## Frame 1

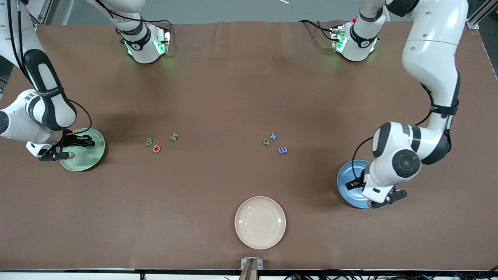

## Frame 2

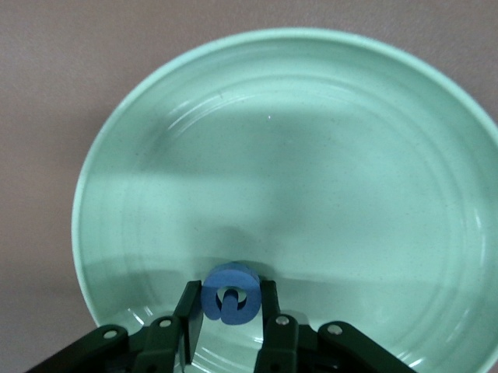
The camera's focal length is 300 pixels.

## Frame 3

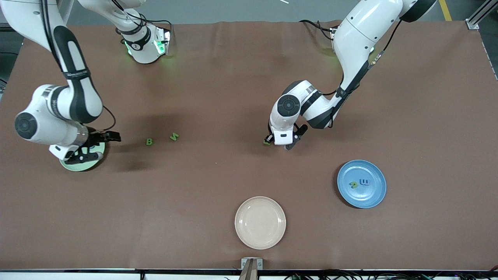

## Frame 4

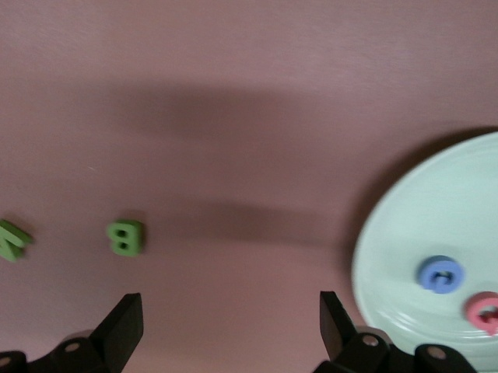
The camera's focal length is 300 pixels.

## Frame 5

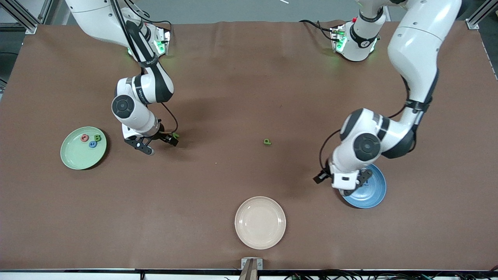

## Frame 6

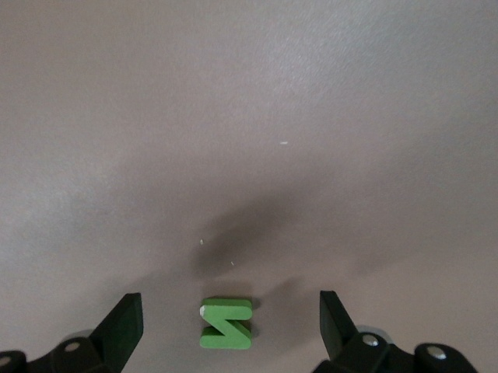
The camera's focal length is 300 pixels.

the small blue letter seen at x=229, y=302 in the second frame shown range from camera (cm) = 14.8
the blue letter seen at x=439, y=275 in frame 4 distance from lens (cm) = 23.4
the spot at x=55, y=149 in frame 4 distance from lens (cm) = 23.9
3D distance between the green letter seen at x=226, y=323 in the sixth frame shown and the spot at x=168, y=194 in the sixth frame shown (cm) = 8.4
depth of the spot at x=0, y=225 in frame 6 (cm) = 17.6
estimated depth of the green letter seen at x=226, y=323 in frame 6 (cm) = 17.9
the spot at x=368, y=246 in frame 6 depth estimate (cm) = 17.8
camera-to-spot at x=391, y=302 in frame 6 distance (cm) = 18.5
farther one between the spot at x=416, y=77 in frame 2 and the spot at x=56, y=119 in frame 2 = spot at x=56, y=119 in frame 2
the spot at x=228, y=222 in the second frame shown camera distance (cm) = 15.4
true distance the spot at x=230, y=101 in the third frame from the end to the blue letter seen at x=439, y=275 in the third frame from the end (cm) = 21.0
